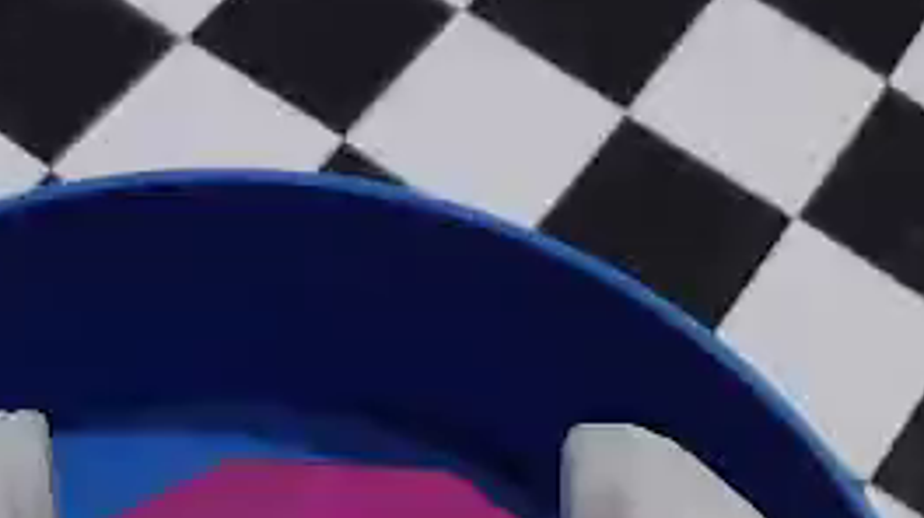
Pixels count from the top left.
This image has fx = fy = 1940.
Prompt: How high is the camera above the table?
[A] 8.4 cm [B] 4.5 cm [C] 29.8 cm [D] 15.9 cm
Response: [D]

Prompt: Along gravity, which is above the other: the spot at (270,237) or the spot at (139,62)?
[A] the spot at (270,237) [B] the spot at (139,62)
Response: [A]

